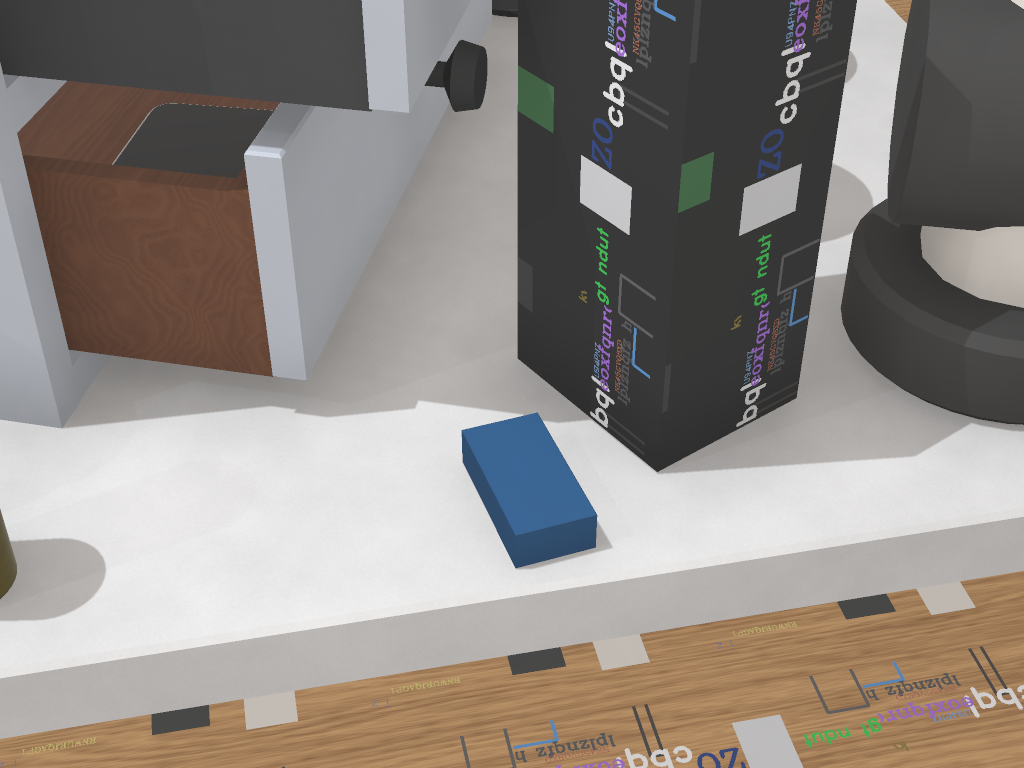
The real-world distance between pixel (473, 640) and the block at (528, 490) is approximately 4.9 cm.
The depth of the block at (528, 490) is 46.0 cm.
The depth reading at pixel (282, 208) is 45.7 cm.
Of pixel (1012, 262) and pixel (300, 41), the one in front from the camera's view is pixel (300, 41).
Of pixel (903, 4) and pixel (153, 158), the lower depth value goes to pixel (153, 158).
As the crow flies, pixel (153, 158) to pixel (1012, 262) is 33.2 cm.
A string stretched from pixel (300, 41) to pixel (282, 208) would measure 5.7 cm.
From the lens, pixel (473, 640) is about 45.6 cm away.
